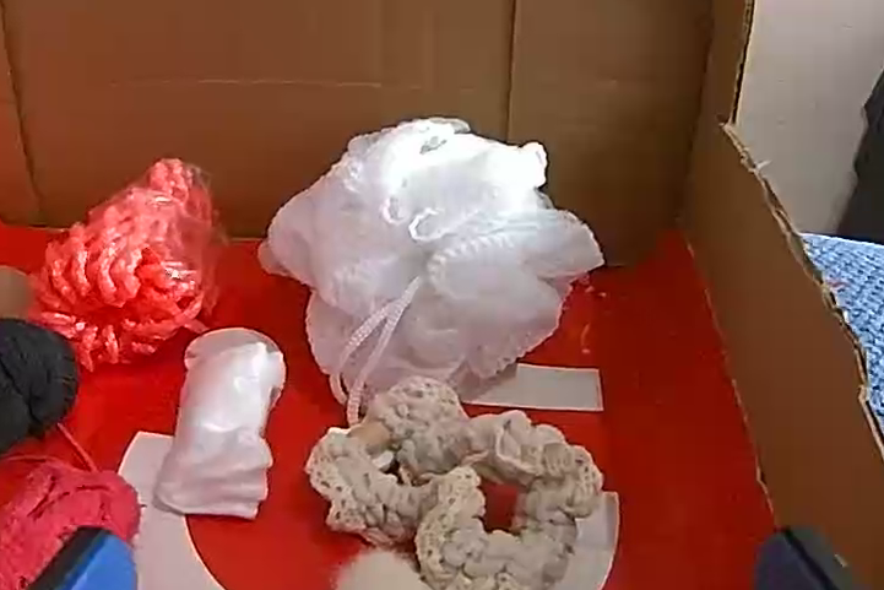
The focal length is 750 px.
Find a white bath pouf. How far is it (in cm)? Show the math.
Position in the image: (433, 250)
Edges: (305, 330), (544, 190)
Size in pixels = sqrt((544 - 305)^2 + (330 - 190)^2) = 277 px
True size: about 8.2 cm
Distance from the camera = focal length * true size / size in pixels = 750 * 8.2 / 277 = 22.2 cm
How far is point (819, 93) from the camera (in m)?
1.12
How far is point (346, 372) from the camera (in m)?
0.22
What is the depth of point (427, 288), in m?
0.21
